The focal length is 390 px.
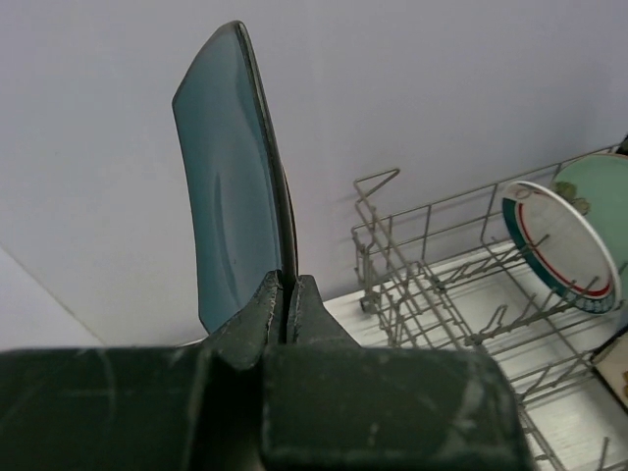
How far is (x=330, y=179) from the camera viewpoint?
0.492 meters

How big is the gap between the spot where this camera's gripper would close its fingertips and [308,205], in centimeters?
36.8

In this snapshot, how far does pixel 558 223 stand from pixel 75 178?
22.93 inches

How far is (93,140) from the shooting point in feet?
1.240

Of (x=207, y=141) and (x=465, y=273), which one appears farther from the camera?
(x=465, y=273)

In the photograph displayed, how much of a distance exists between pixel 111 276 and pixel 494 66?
0.536 meters

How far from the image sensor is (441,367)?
33 millimetres

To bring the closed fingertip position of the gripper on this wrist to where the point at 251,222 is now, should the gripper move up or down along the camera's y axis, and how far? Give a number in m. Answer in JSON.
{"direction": "up", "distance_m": 0.025}

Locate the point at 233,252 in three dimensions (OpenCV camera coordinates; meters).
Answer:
(-0.041, 0.007, 0.213)

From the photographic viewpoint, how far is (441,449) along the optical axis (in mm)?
29

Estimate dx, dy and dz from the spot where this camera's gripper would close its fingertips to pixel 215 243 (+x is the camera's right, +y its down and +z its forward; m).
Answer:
(-0.050, -0.014, 0.086)

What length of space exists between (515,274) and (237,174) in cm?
56.8

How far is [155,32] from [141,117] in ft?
0.265

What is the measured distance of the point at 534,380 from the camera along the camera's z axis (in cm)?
50.2

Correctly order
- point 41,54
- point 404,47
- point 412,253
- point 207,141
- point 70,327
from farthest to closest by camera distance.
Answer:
point 412,253 > point 70,327 > point 404,47 > point 41,54 > point 207,141

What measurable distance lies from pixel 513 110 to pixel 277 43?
0.326 meters

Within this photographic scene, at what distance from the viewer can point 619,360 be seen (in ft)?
1.482

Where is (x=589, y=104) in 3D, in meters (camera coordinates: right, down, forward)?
(0.394, -0.187, 0.530)

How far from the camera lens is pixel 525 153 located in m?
0.558

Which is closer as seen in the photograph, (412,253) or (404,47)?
(404,47)

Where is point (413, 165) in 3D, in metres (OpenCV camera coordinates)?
(0.142, -0.098, 0.512)

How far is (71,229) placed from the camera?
43.5 cm

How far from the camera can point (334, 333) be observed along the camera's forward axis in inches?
3.43

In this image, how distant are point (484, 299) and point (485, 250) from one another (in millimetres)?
98

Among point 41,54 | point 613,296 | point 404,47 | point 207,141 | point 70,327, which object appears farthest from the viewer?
point 70,327

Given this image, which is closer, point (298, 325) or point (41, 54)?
point (298, 325)

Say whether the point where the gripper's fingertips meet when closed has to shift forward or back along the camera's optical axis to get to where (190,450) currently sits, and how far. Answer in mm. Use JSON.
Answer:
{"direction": "back", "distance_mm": 114}
